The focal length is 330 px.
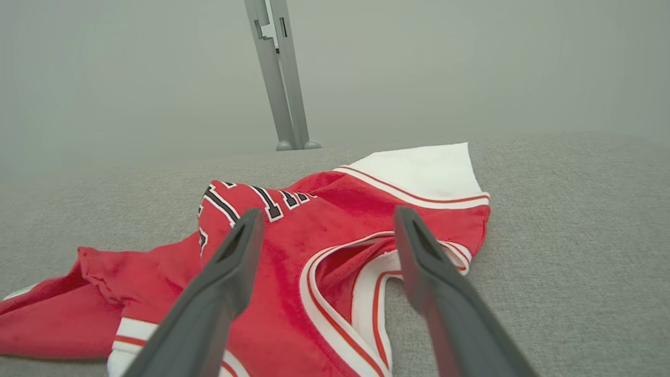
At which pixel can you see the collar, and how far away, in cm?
[350, 286], 22.8 cm

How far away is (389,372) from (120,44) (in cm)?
81.6

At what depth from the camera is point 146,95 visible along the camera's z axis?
2.436 ft

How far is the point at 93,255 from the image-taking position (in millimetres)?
256

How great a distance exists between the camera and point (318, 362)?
0.553ft

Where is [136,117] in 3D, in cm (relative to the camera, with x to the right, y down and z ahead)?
(-48.7, -17.5, 77.6)

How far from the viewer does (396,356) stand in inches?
7.94

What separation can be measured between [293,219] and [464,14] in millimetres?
548

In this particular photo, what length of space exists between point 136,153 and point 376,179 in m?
0.777

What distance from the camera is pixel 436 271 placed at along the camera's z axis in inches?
3.23

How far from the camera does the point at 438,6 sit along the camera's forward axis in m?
0.593

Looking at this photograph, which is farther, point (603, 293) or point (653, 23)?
point (653, 23)

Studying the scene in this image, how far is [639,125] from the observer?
2.240 feet

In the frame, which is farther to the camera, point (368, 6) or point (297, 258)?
point (368, 6)

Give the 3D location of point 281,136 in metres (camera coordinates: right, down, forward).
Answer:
(-0.128, -0.124, 0.778)

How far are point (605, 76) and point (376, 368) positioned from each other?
74.5 centimetres

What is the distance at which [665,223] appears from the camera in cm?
27.2

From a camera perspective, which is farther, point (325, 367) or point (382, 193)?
point (382, 193)
